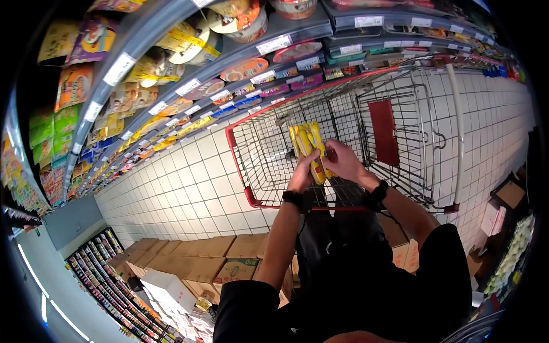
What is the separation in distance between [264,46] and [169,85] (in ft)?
1.142

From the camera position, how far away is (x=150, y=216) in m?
2.109

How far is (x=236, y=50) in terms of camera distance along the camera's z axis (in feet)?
1.349

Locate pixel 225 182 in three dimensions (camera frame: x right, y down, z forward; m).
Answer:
(-0.441, 0.114, 1.669)

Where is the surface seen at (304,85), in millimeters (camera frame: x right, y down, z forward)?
(204, -529, 992)

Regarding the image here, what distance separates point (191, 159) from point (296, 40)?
5.208 ft

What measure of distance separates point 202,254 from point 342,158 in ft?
5.822

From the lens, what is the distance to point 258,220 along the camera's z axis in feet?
5.603

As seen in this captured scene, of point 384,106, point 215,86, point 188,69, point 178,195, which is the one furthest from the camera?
point 178,195

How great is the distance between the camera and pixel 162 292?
3.612 feet

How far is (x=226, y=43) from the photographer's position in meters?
0.411

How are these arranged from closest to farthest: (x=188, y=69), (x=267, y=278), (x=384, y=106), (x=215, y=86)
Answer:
(x=267, y=278), (x=188, y=69), (x=384, y=106), (x=215, y=86)

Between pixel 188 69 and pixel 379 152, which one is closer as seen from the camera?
pixel 188 69

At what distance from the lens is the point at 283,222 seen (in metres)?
0.480

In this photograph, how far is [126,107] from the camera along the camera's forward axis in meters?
0.401

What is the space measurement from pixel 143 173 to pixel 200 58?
2202mm

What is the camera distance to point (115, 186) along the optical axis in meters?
2.189

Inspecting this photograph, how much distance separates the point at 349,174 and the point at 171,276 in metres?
1.721

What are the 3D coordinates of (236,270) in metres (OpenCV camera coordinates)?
(-0.290, 0.839, 1.308)

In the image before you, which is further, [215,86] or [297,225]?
[215,86]

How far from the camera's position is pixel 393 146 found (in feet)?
1.874

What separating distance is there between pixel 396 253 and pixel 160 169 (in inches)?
99.27
